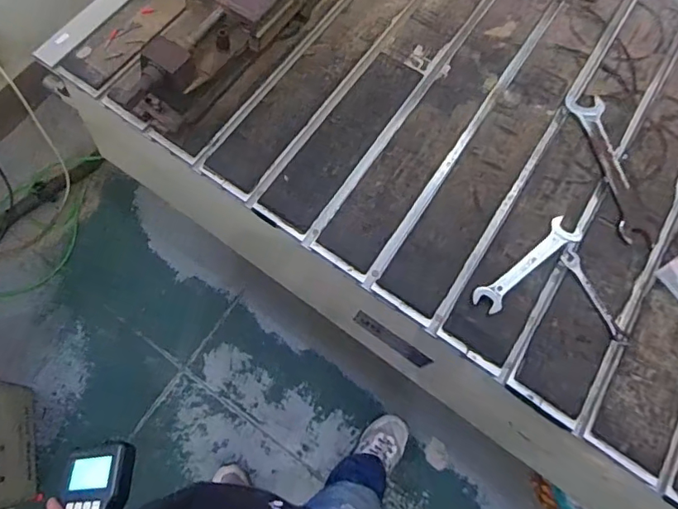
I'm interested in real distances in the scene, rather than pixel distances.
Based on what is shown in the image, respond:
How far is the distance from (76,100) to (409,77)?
633mm

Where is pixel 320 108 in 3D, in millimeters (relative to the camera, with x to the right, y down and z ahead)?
(-33, -228, 790)

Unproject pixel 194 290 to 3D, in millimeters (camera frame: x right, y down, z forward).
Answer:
(-408, 97, 1398)

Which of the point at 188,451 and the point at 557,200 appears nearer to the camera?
the point at 557,200

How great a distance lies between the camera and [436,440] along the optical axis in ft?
4.523

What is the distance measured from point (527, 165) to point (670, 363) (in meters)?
0.307

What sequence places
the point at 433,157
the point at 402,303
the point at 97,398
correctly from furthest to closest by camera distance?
the point at 97,398 > the point at 433,157 > the point at 402,303

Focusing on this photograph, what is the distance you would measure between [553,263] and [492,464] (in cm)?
78.1

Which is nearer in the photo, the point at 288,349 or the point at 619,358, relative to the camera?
the point at 619,358

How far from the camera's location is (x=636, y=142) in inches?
34.01

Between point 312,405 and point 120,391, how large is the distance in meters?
0.493

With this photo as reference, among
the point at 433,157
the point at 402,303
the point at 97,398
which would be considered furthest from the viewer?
the point at 97,398

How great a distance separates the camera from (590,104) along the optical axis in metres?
0.867

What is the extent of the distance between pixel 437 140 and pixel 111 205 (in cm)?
102.8

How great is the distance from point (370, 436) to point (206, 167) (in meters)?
0.866

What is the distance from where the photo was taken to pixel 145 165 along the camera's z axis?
1020 mm

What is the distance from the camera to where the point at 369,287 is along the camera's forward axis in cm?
71.9

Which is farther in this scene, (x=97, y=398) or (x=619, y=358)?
(x=97, y=398)

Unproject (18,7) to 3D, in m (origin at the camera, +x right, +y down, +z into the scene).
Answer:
(-0.917, -0.706, 1.285)

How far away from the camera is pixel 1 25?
126.0cm

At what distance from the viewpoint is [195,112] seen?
0.732m

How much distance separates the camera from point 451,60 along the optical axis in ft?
2.844

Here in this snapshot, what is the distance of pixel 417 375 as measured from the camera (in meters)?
1.269
